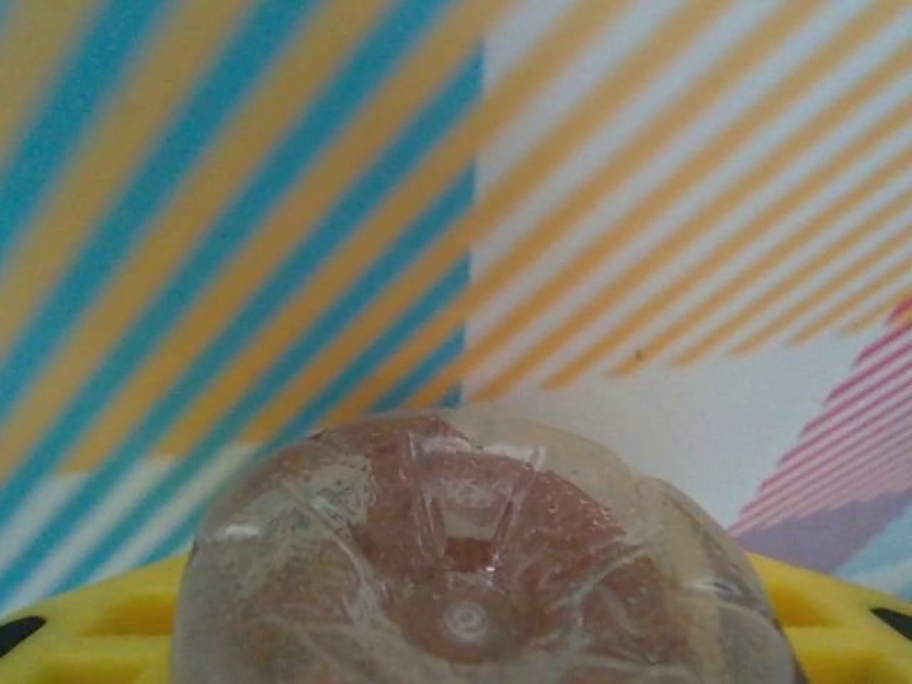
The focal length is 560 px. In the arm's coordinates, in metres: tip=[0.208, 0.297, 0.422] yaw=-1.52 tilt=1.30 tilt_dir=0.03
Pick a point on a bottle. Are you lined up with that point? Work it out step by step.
Bottle: at (438, 547)
Going straight down, the gripper lands at: (452, 555)
Offset right in the image ≈ -0.004 m
Offset up in the image ≈ -0.011 m
Image right, in the arm's axes = (cos(yaw), sin(yaw)) = (cos(-1.52), sin(-1.52)) = (0.051, -0.999)
Image up, in the arm's axes = (-sin(yaw), cos(yaw)) = (0.999, 0.051)
Move = offset right × image right + offset up × image up = -0.004 × (0.051, -0.999) + (-0.011) × (0.999, 0.051) = (-0.011, 0.003) m
Goal = tip + move = (0.208, 0.297) + (-0.011, 0.003) = (0.197, 0.300) m
Length of the move = √((-0.011)² + 0.003²) = 0.011 m
Lined up (within 0.02 m)? 0.011 < 0.02, so yes
